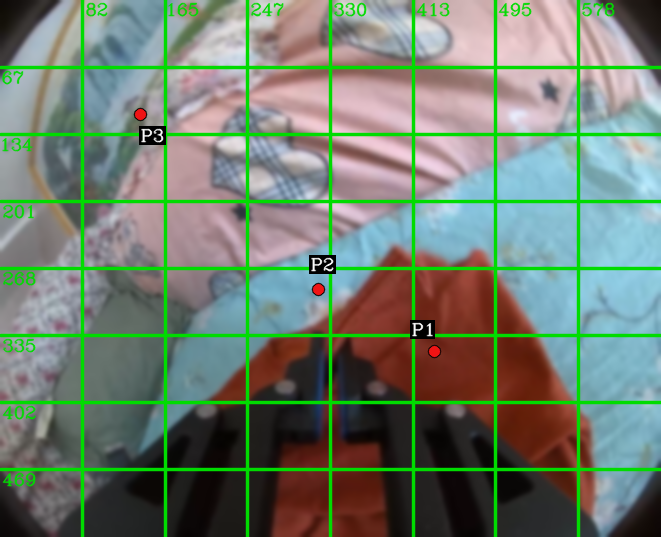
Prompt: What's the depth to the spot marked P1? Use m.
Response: approximately 0.226 m

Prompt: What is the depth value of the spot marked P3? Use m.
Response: approximately 0.497 m

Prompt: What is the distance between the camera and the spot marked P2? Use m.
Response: approximately 0.414 m

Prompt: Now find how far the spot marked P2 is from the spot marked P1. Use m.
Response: approximately 0.228 m

